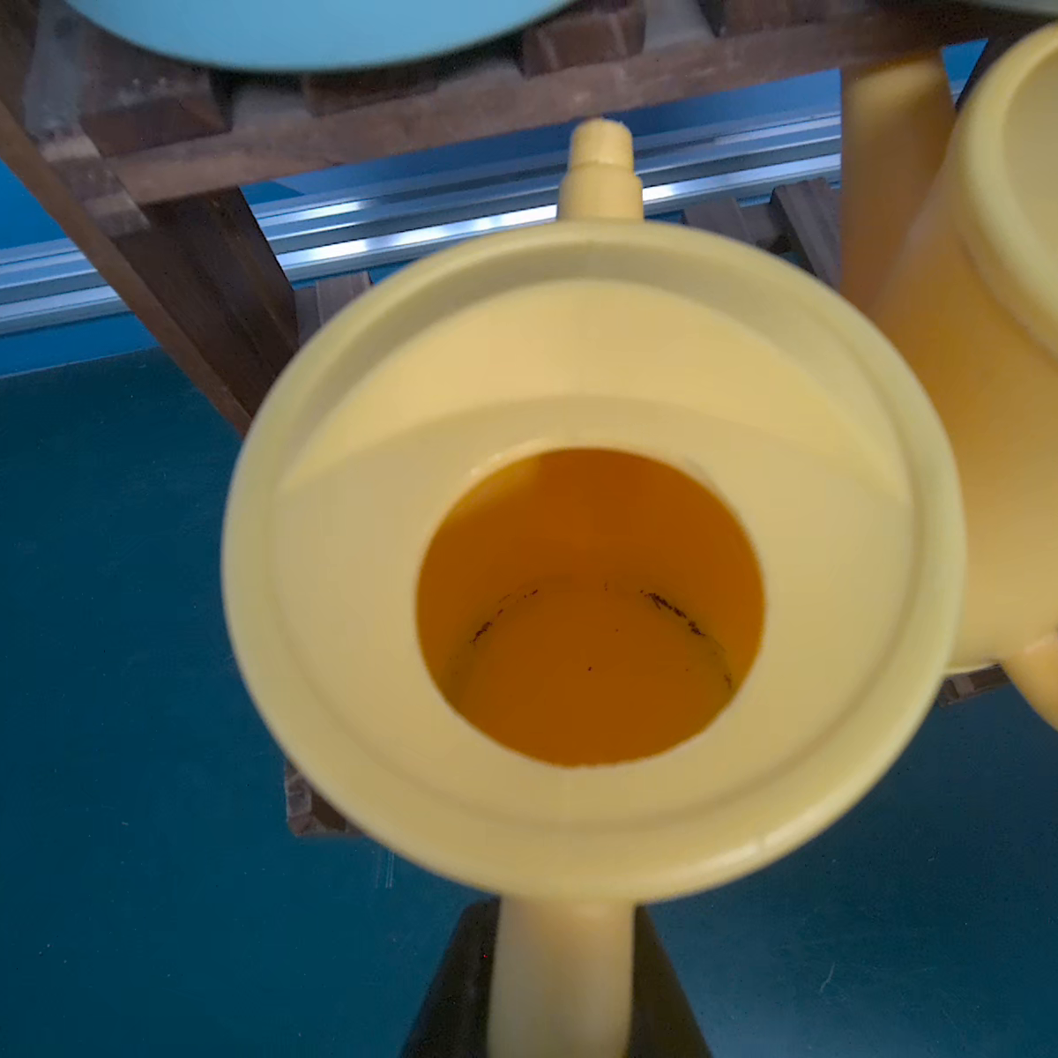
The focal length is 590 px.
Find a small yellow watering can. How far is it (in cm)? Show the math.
Pixel: (681, 468)
Endpoints: (310, 342), (826, 825)
Apparent size = √((826 − 310)² + (825 − 342)²) = 707 px
Physical size ≈ 7.6 cm
Depth = focal length × physical size / apparent size = 590 × 7.6 / 707 = 6.3 cm
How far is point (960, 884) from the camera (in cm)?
29.6
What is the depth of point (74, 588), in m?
0.36
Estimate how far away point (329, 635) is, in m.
0.06
